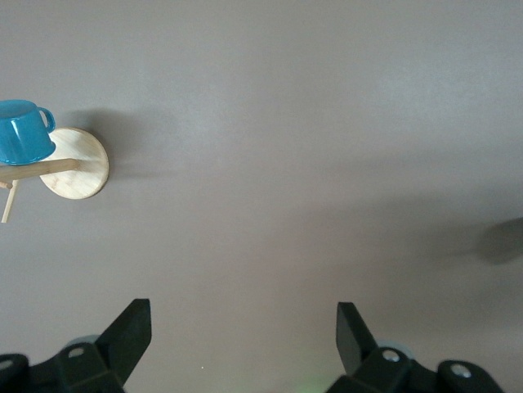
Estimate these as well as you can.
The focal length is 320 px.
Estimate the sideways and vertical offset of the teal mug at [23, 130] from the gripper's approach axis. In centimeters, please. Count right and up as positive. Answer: [-32.1, 13.3]
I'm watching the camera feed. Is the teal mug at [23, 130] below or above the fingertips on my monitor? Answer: above
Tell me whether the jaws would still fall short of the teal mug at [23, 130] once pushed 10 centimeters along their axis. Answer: yes
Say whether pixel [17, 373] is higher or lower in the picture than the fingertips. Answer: lower
